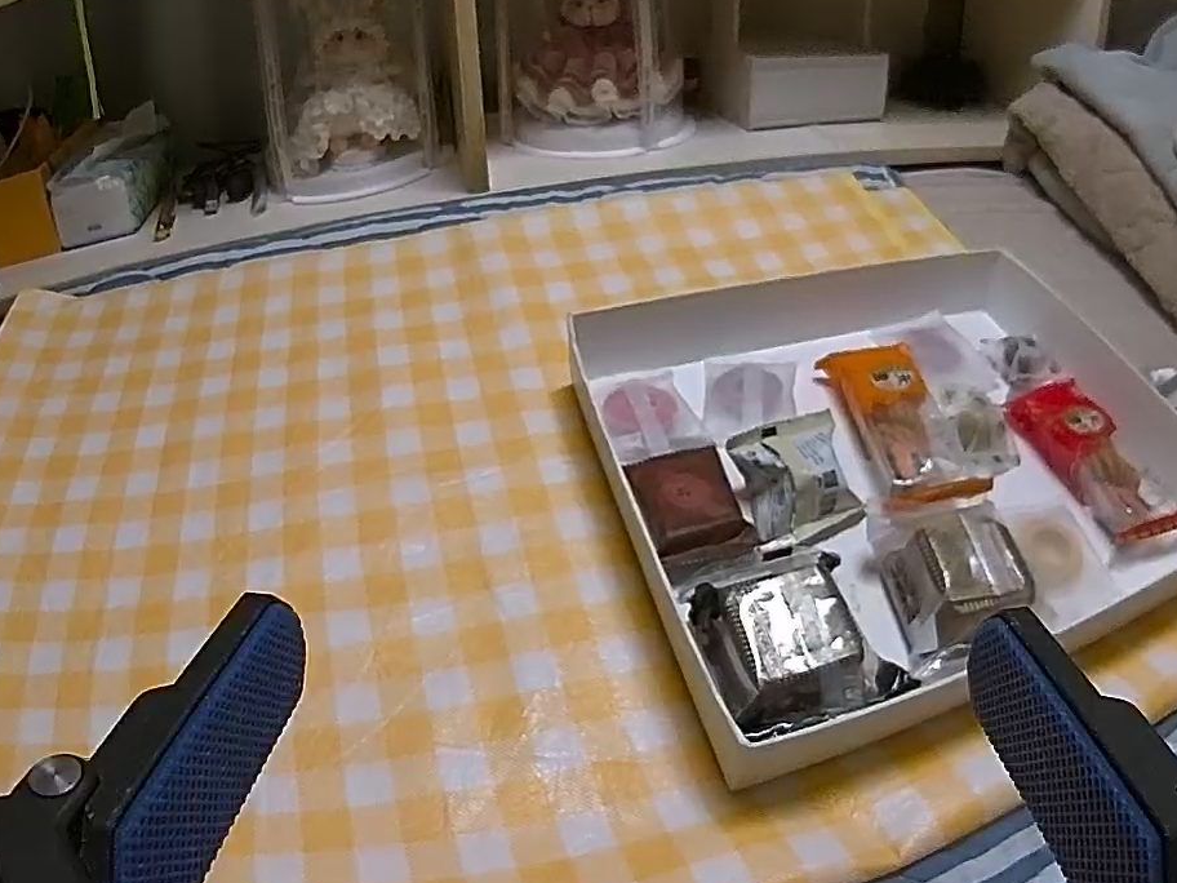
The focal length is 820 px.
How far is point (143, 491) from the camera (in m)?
0.38
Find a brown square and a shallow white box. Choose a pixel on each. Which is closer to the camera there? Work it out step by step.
Brown square: pixel (692, 504), depth: about 39.5 cm
Shallow white box: pixel (772, 297), depth: about 49.1 cm
Comparison: 39.5 < 49.1
Closer: brown square
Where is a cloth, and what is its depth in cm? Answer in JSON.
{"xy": [272, 458], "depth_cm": 41.1}
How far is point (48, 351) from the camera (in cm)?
45.7
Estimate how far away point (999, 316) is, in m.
0.54
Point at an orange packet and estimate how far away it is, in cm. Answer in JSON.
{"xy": [885, 413], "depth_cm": 42.7}
